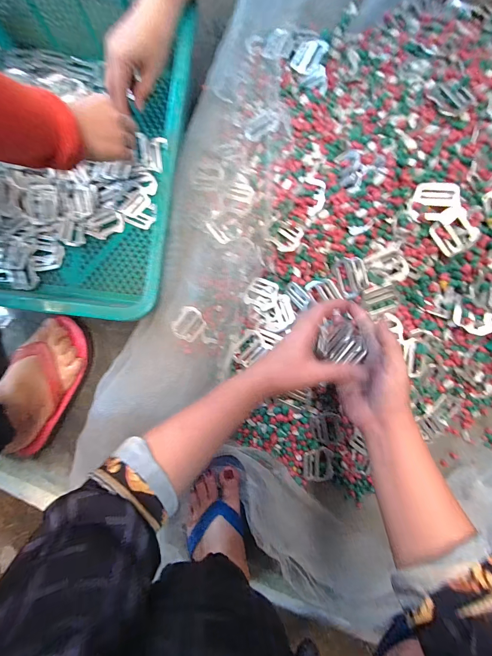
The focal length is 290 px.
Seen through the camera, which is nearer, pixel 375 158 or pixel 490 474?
pixel 375 158

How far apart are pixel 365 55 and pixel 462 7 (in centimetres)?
19.1

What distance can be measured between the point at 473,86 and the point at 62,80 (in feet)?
2.121

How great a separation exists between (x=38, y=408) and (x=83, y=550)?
0.318 m

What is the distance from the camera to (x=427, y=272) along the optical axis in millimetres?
406

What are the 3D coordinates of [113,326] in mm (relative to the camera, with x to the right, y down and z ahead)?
(-227, -3, 497)

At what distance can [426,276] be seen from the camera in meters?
0.407

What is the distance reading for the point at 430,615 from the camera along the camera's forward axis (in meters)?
0.231

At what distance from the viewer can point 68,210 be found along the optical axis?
490 millimetres

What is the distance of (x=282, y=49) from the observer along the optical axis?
0.488 m

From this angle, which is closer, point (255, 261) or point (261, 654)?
point (261, 654)

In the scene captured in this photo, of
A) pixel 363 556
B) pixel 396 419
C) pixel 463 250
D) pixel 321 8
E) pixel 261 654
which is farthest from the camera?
pixel 321 8

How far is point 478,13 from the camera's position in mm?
490

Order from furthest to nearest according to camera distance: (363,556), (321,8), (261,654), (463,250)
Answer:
1. (321,8)
2. (363,556)
3. (463,250)
4. (261,654)

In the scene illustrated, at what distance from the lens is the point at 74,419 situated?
492mm

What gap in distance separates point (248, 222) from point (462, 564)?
46.1 centimetres

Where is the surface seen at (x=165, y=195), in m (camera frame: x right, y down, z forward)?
(-0.107, -0.175, 0.382)

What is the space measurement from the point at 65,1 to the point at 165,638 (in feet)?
2.507

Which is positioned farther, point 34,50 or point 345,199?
point 34,50

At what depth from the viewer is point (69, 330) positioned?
0.468m

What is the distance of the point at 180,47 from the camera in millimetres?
389

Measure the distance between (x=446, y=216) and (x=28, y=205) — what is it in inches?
25.15

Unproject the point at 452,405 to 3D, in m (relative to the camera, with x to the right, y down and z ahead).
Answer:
(0.338, 0.128, 0.473)
